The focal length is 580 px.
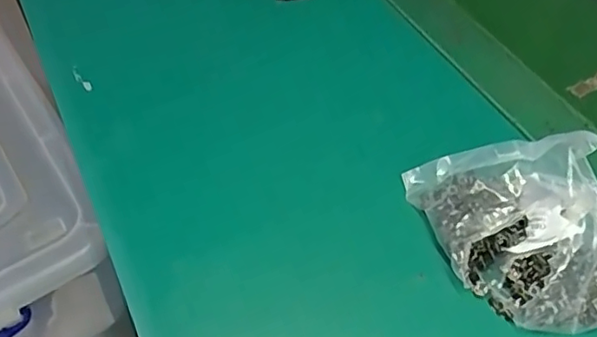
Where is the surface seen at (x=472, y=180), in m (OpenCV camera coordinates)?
(0.115, 0.008, 0.378)

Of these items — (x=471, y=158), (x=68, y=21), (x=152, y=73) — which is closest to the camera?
(x=471, y=158)

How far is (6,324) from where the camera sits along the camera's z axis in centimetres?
75.5

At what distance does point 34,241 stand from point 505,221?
65.5 cm

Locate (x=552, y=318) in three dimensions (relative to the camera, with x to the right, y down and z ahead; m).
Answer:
(0.147, 0.087, 0.333)

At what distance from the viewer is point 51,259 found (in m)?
0.767

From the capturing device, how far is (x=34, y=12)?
90.4cm

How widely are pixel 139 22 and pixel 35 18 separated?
165mm

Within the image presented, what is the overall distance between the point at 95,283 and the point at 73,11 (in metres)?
0.434

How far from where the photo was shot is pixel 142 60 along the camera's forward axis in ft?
3.622

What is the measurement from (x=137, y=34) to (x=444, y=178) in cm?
79.7

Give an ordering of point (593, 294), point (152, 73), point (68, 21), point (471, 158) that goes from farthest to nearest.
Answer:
1. point (152, 73)
2. point (68, 21)
3. point (471, 158)
4. point (593, 294)

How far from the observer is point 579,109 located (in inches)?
18.18

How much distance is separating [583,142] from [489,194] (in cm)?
6.3

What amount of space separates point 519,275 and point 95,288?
775 millimetres

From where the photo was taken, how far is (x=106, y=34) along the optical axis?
102.9cm

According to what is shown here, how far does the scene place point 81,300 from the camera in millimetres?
955

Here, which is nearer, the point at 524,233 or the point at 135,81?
the point at 524,233

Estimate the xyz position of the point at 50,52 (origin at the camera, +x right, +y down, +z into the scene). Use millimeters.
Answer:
(-428, -201, 1015)

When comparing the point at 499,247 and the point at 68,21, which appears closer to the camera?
the point at 499,247

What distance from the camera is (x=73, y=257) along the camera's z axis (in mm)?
772

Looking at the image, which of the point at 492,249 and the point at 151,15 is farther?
the point at 151,15

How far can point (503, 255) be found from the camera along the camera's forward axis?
0.352 meters
